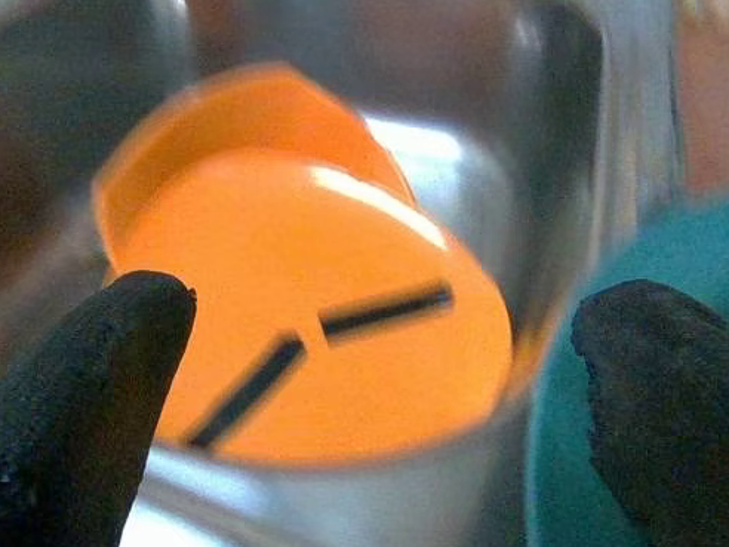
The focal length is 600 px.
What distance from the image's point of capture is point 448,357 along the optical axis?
1.111 feet

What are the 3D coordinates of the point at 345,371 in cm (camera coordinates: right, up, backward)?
(-1.1, -5.4, -33.4)

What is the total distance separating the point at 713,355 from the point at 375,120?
417 millimetres

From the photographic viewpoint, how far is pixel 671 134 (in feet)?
0.881

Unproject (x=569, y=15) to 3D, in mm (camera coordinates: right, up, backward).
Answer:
(123, 155, -353)

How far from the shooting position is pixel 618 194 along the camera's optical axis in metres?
0.236

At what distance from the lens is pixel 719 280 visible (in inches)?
6.82

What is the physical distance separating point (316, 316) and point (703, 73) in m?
0.248

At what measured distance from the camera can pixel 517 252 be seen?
38.6 centimetres

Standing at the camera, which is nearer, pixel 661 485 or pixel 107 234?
pixel 661 485

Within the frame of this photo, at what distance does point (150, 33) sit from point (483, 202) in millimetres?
282

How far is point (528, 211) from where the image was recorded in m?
0.394

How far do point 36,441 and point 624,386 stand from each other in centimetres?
7.7

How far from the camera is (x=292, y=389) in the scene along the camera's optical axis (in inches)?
12.82

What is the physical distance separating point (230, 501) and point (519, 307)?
0.781 ft

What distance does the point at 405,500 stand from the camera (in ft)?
0.492

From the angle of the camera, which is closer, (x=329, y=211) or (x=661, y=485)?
(x=661, y=485)

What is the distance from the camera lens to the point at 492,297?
36.4 centimetres

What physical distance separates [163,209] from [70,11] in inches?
6.06

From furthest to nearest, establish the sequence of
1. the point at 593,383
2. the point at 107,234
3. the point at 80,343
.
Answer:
the point at 107,234, the point at 593,383, the point at 80,343

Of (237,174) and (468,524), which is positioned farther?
(237,174)

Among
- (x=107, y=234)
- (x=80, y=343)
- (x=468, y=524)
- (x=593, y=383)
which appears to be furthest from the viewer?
(x=107, y=234)

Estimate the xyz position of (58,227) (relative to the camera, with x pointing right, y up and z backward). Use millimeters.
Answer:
(-216, 32, -407)
